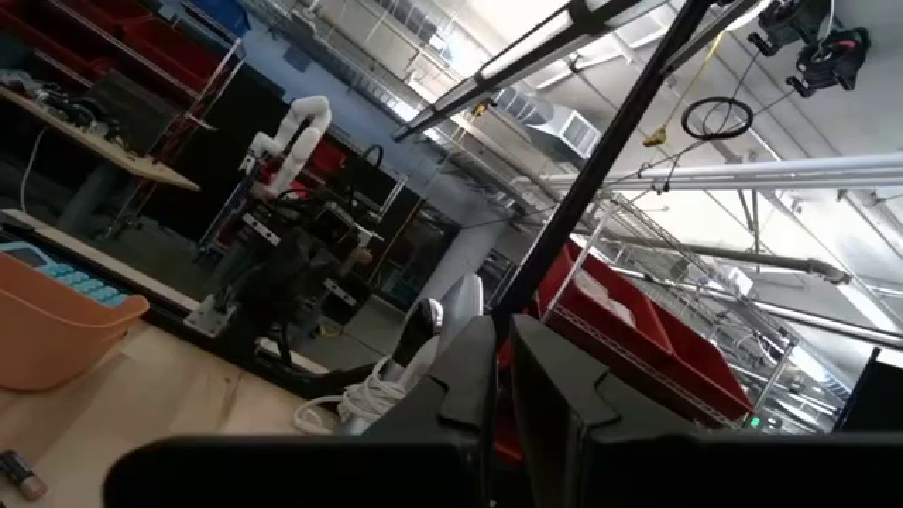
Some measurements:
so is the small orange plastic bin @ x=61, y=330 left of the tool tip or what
yep
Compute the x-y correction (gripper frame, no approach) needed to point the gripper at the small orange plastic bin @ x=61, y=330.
left: 346 mm, down: 135 mm
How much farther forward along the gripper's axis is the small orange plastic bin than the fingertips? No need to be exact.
approx. 243 mm
